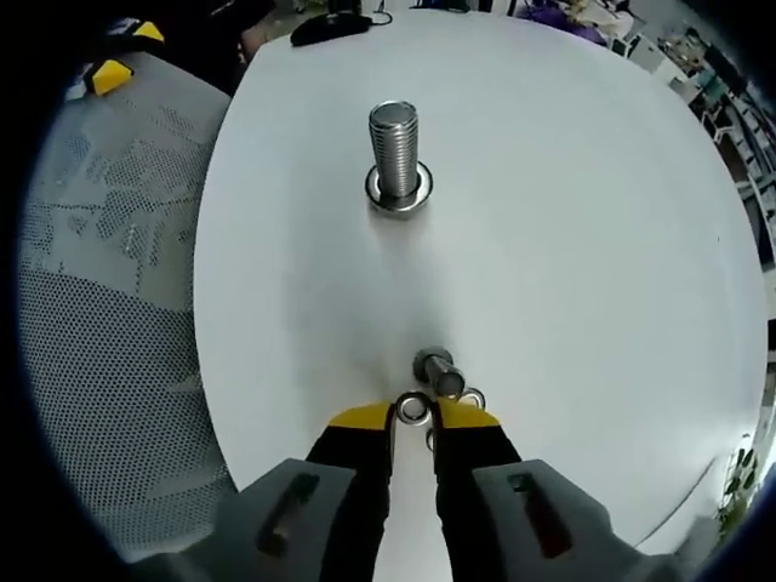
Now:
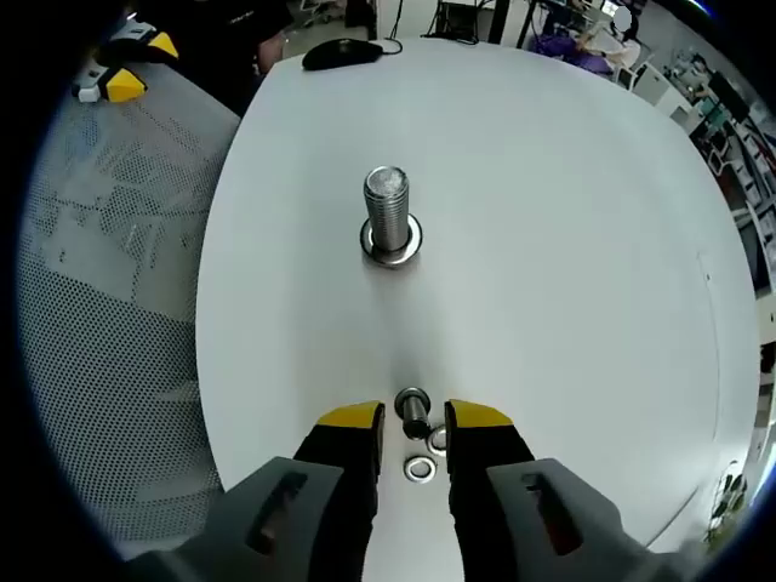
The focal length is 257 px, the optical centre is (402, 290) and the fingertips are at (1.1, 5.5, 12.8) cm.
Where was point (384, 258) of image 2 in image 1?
[393, 205]
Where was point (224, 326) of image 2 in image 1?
[223, 306]
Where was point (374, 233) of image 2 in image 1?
[380, 178]
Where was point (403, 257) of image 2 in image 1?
[413, 203]
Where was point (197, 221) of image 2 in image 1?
[192, 209]
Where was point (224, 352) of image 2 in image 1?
[224, 333]
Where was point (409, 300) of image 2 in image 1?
[421, 249]
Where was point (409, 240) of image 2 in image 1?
[418, 186]
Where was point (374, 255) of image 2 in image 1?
[381, 202]
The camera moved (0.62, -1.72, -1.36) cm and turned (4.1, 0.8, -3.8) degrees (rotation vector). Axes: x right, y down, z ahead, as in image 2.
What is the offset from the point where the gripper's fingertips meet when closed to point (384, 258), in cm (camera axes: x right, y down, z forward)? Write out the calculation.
Match in image 1: (393, 205)
Lens distortion: too large to triangulate
Depth by eye ≈ 14.7 cm
Right of the camera = (x − centre x) × depth ÷ focal length = (384 − 402) × 14.7 ÷ 257 = -1.0 cm
Down from the camera = (y − centre y) × depth ÷ focal length = (258 − 290) × 14.7 ÷ 257 = -1.8 cm
Offset = (right, down, depth) − fingertips = (-1.0, -1.8, 14.7) − (1.1, 5.5, 12.8) = (-2.1, -7.3, 1.9) cm
Between the fingers? no
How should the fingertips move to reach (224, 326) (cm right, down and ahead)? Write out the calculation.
Match in image 1: (223, 306)
Lens distortion: too large to triangulate
Depth by eye ≈ 15.3 cm
Right of the camera ≈ -12.9 cm
Down from the camera ≈ 2.6 cm
Offset = (right, down, depth) − fingertips = (-12.9, 2.6, 15.3) − (1.1, 5.5, 12.8) = (-14.0, -2.9, 2.5) cm
Between the fingers? no
